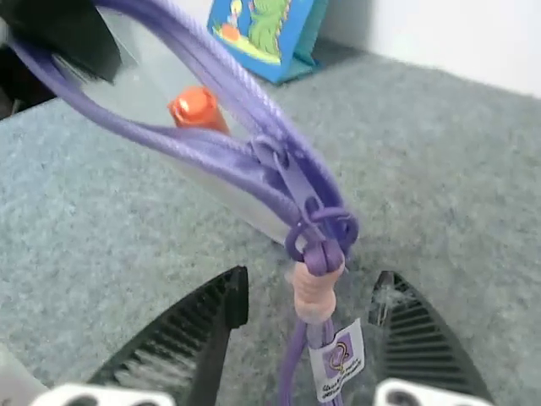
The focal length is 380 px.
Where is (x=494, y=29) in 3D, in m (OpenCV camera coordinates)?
(0.230, -0.187, 0.408)

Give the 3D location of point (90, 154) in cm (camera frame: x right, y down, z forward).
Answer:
(-21.1, -5.5, 42.7)

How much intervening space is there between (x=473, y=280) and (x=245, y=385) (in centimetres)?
16.5

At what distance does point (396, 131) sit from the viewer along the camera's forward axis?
0.394 meters

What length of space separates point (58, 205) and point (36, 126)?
0.602 feet

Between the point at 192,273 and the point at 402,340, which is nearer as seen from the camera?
the point at 402,340

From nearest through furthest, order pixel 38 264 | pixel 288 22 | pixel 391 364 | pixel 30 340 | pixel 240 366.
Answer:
pixel 391 364 → pixel 240 366 → pixel 30 340 → pixel 38 264 → pixel 288 22

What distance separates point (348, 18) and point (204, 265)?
1.370 feet

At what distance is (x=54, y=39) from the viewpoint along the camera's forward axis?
121 millimetres

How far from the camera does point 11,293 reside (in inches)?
11.65

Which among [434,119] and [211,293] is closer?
[211,293]

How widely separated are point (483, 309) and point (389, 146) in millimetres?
183

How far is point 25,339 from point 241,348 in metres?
0.154

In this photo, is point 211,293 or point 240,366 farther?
point 240,366

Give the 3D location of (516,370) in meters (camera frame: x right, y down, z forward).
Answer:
(0.134, 0.095, 0.215)

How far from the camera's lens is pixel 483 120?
1.286ft

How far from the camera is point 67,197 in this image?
14.76 inches

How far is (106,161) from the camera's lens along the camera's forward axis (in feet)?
1.352

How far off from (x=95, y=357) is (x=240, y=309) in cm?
18.3

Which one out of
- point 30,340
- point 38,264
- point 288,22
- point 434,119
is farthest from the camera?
point 288,22

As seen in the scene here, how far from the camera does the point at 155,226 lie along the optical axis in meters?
0.333

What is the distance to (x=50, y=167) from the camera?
0.418 meters

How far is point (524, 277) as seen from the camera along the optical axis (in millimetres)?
258
